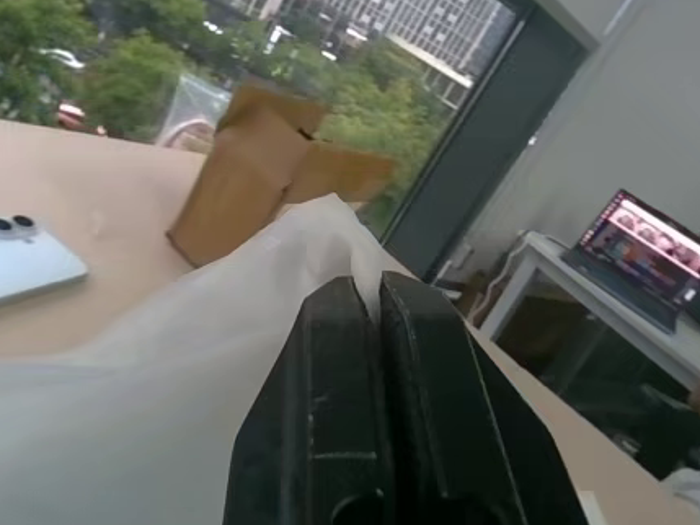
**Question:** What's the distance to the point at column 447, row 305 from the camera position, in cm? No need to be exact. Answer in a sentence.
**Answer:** That's 8 cm.

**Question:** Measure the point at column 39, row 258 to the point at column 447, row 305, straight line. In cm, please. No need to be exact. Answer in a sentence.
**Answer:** The distance is about 36 cm.

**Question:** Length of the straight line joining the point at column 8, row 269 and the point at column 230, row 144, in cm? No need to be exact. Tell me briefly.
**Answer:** About 19 cm apart.

